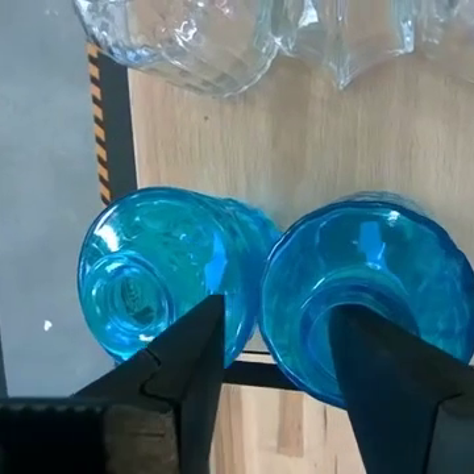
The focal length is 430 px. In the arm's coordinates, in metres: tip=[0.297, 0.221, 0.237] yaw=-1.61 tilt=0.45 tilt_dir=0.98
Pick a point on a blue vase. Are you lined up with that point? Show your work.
Blue vase: pixel (311, 283)
Where the gripper would land: (284, 315)
Gap right in the image ≈ 0.006 m
Gap up in the image ≈ 0.008 m
Image right, in the arm's axes = (cos(yaw), sin(yaw)) = (cos(-1.61), sin(-1.61)) = (-0.039, -0.999)
Image up, in the arm's axes = (-sin(yaw), cos(yaw)) = (0.999, -0.039)
Move = gap right * image right + gap up * image up = 0.006 * (-0.039, -0.999) + 0.008 * (0.999, -0.039) = (0.008, -0.006) m
Goal = tip + move = (0.297, 0.221) + (0.008, -0.006) = (0.305, 0.215) m
Distance to move = sqrt(0.008^2 + (-0.006)^2) = 0.010 m
Lined up (within 0.02 m)? 0.010 < 0.02, so yes
